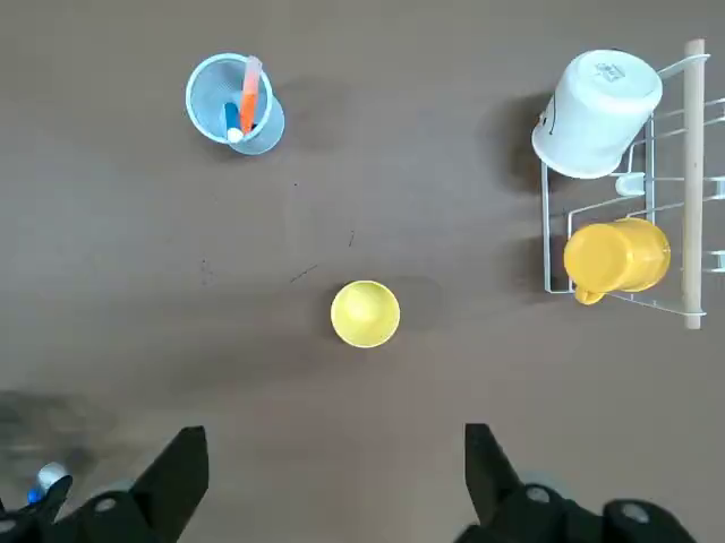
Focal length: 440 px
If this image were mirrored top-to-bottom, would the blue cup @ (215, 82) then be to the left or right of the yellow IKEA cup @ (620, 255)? Left.
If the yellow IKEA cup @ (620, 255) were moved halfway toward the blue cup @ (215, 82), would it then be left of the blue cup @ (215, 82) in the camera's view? No.
